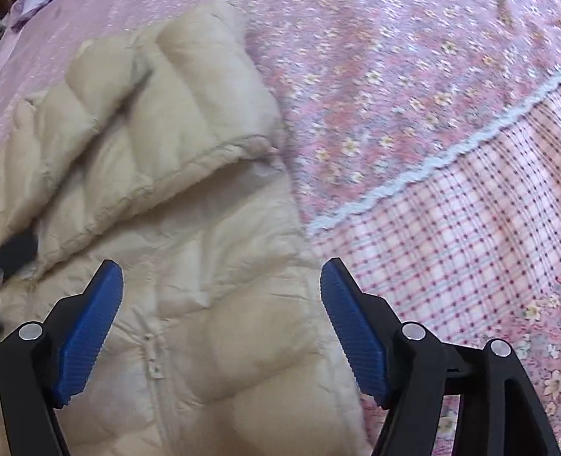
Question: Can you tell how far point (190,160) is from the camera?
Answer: 6.7 inches.

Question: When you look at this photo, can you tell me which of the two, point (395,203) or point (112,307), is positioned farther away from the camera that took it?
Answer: Point (395,203).

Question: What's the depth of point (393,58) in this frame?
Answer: 8.1 inches.

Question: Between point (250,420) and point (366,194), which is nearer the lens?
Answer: Point (250,420).

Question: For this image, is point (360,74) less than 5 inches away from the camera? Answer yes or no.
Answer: No.

